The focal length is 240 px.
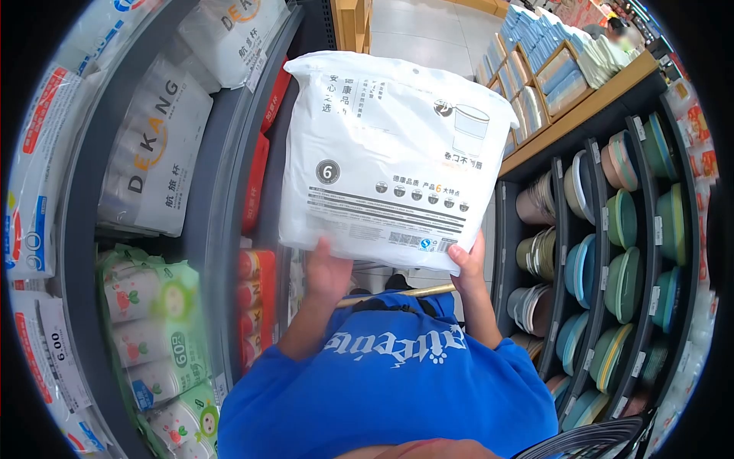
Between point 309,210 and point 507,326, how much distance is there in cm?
179.6

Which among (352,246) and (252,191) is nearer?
(352,246)

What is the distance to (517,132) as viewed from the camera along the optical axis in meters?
1.18

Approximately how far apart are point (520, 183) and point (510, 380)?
1638 millimetres

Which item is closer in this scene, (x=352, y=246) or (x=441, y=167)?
(x=441, y=167)

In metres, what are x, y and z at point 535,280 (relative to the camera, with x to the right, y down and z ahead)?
(1.621, 0.403, 1.786)

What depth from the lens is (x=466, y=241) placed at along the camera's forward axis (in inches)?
12.44

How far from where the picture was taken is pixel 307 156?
0.881 feet

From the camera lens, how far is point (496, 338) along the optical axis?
383 millimetres

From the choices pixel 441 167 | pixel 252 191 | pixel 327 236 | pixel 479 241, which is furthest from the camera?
pixel 252 191

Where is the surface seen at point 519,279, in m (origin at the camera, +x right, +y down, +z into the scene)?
(1.295, 0.348, 1.649)

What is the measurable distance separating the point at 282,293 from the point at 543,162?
1535mm

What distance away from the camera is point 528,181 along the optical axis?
1.34m

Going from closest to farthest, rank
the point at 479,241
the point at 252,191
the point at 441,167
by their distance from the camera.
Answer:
1. the point at 441,167
2. the point at 479,241
3. the point at 252,191

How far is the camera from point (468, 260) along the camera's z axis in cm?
30.6

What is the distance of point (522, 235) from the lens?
1541mm

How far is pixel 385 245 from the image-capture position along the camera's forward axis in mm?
314

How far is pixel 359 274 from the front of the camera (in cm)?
173.7

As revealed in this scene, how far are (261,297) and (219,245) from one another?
0.24 meters

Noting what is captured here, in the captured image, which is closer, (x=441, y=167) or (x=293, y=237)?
(x=441, y=167)

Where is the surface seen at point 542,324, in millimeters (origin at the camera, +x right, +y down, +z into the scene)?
(1092, 526, 1069)

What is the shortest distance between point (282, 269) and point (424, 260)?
0.45 m

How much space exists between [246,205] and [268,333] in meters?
0.35
